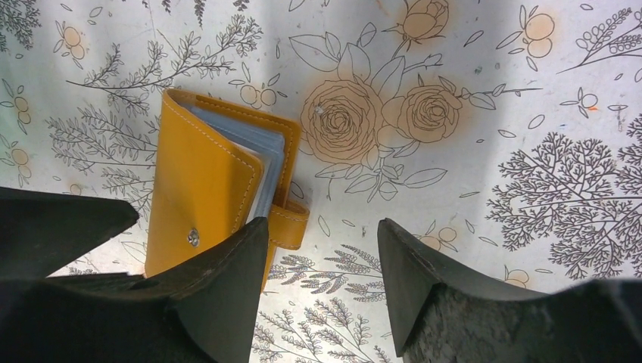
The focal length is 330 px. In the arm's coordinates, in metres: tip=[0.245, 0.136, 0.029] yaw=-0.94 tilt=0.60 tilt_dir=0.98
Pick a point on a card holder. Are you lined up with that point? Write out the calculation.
Card holder: pixel (201, 193)
Going straight down, the gripper lands at: (334, 205)
Error right in the picture ≈ -0.051 m
Error up in the picture ≈ 0.016 m
Picture right, in the arm's axes = (cos(yaw), sin(yaw)) = (cos(-0.94), sin(-0.94)) = (0.590, -0.808)
Picture up, in the arm's axes = (-sin(yaw), cos(yaw)) = (0.808, 0.590)
Move = error right * picture right + error up * picture up = -0.051 * (0.590, -0.808) + 0.016 * (0.808, 0.590) = (-0.017, 0.051) m
Goal = tip + move = (0.245, 0.136) + (-0.017, 0.051) = (0.228, 0.187) m
Distance to move = sqrt((-0.017)^2 + 0.051^2) = 0.054 m
Lined up (within 0.02 m)? 0.054 >= 0.02, so no
